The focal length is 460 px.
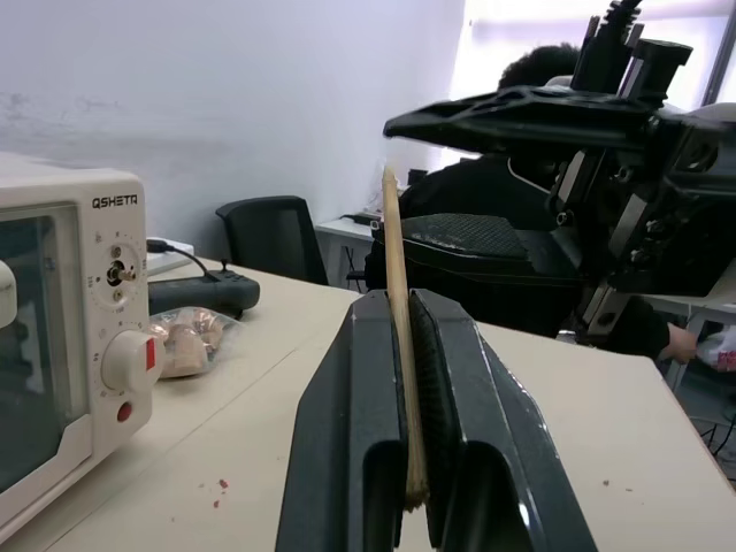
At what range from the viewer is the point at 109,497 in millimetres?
280

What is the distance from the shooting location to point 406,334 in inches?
3.42

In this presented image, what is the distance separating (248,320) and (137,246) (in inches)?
11.93

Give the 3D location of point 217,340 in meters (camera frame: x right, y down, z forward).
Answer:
(-0.154, 0.068, 0.486)

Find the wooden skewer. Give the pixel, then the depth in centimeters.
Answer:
(397, 266), 10.4 centimeters

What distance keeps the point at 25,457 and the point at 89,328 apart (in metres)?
0.072

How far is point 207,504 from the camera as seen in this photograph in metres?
0.286

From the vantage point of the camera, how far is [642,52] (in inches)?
5.13

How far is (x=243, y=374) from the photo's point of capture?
44.8cm

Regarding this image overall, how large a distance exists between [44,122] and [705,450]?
0.946 metres

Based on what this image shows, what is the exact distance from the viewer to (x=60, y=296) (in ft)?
0.800

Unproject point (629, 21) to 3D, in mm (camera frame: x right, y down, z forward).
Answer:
(86, -83, 144)

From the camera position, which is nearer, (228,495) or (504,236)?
(504,236)

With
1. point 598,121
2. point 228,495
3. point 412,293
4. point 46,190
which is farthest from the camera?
point 228,495

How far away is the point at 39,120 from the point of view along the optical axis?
2.273 feet

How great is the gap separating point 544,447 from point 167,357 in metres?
0.409

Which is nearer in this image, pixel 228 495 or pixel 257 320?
pixel 228 495

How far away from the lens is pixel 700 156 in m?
0.120
